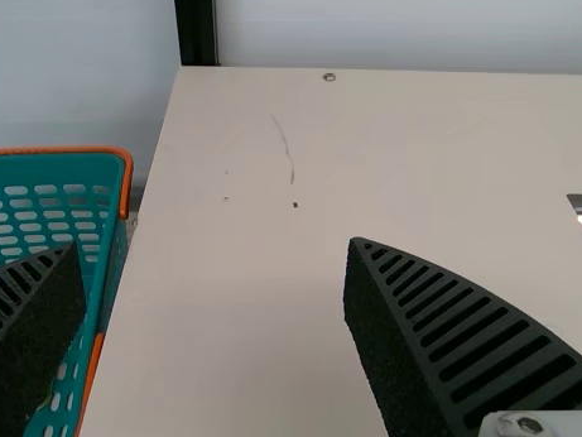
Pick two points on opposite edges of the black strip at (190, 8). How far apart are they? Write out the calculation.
Real size ≈ 4.0 cm
Edges: (176, 9), (214, 7)
Size in the image = √((214 − 176)² + (9 − 7)²) = 38 px
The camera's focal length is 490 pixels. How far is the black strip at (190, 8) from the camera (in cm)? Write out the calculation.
Depth = focal length × real size ÷ size in the image = 490 × 4.0 ÷ 38 = 51.6 cm
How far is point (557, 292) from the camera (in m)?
0.351
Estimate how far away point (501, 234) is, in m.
0.388
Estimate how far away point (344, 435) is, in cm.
28.5
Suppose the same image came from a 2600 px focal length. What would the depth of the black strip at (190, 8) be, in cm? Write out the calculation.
Depth = focal length × real size ÷ size in the image = 2600 × 4.0 ÷ 38 = 273.7 cm
